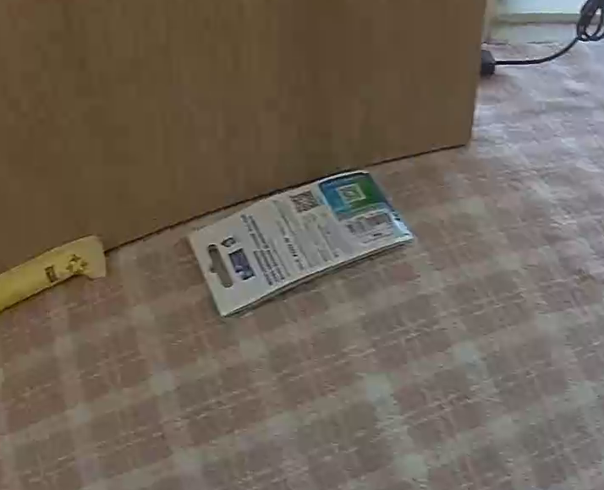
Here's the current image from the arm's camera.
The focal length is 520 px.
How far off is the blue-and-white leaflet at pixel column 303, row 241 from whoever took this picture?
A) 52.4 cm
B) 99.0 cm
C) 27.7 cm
C
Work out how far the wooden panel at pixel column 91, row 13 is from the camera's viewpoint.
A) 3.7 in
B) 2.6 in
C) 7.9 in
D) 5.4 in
C
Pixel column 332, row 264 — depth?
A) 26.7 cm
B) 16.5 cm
A
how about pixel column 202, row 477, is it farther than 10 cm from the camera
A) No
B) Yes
B
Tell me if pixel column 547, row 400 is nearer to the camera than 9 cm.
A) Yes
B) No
B
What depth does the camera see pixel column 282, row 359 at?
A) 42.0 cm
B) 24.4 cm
B
